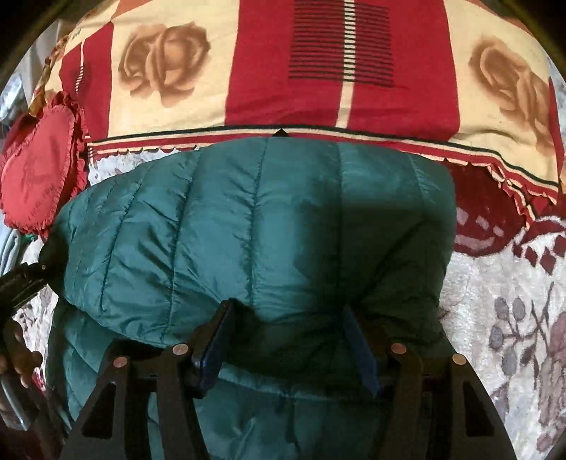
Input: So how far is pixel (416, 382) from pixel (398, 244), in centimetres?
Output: 7.8cm
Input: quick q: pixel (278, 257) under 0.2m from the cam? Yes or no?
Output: Yes
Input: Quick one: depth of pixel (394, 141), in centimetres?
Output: 20.7cm
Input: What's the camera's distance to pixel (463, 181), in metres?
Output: 0.186m
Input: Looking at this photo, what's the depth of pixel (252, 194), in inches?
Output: 5.0in
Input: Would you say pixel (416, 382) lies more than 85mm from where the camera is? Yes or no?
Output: No
